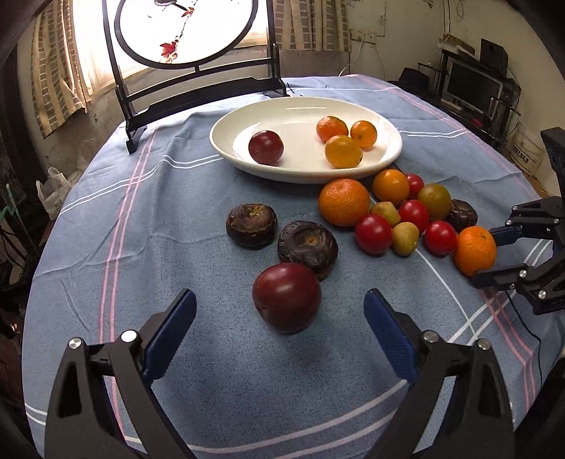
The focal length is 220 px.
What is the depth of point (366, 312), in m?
0.10
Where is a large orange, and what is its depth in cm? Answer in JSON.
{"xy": [343, 202], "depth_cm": 16.2}
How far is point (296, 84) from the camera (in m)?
0.52
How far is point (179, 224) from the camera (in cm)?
19.1
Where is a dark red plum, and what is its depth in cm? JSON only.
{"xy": [266, 147], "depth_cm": 21.4}
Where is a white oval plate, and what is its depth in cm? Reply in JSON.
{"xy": [226, 141], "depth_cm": 27.0}
